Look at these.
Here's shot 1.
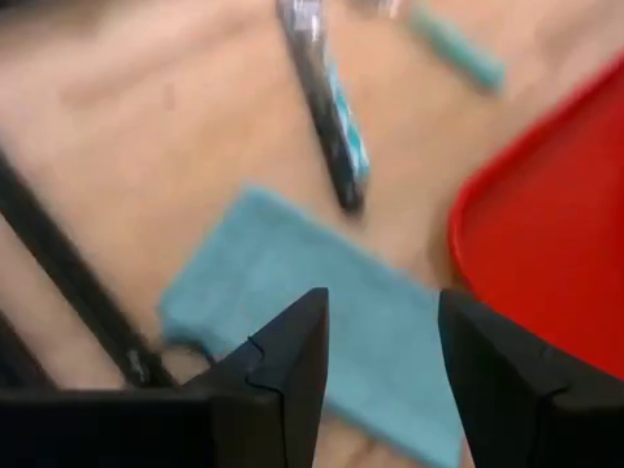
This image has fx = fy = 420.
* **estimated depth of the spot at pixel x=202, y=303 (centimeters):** 30
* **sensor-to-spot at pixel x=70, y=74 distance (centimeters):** 33
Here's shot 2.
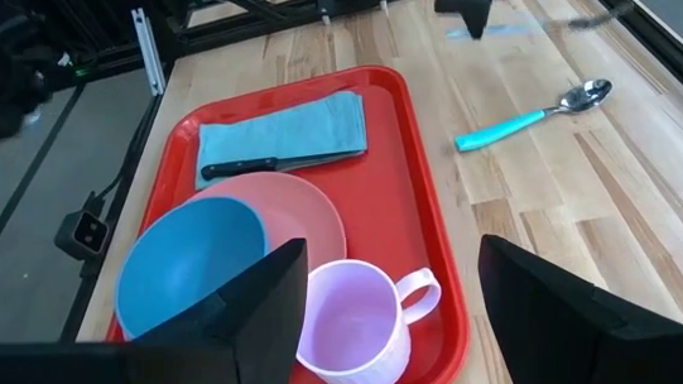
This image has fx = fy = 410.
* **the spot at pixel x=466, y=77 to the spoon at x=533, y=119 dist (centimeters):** 12
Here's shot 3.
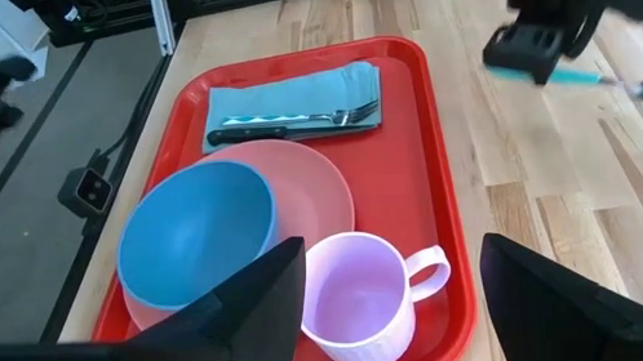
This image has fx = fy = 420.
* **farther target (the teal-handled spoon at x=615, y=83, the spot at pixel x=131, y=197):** spot at pixel x=131, y=197
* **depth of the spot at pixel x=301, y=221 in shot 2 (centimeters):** 46
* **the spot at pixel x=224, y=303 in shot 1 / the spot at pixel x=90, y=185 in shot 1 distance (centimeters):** 13
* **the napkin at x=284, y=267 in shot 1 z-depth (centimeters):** 32
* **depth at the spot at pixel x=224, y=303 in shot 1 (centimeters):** 30
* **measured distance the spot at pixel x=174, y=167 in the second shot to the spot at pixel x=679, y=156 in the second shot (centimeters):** 60
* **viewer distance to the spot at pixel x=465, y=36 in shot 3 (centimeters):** 57
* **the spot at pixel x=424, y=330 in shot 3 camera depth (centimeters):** 34
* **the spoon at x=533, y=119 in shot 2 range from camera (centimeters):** 47
